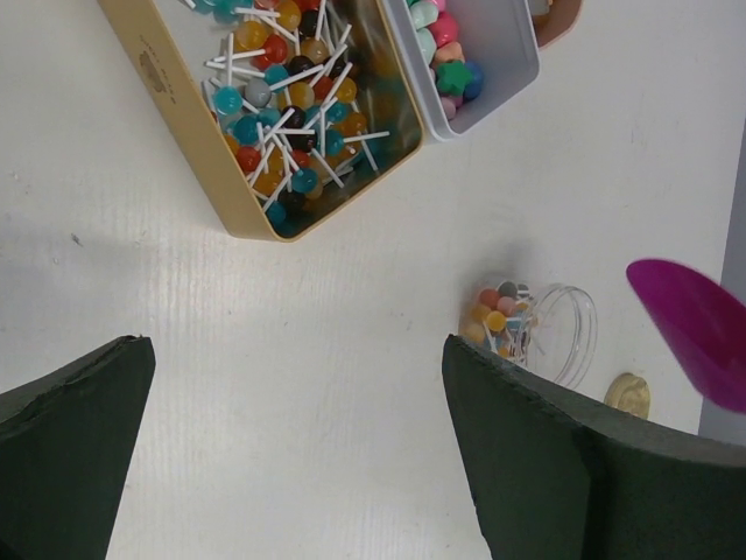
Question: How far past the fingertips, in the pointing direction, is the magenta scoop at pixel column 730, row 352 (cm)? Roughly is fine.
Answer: approximately 8 centimetres

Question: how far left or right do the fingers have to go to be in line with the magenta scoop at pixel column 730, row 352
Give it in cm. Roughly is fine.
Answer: right by 27 centimetres

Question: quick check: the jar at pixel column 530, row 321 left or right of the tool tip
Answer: right

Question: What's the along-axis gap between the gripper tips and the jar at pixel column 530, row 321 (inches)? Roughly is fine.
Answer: approximately 6 inches

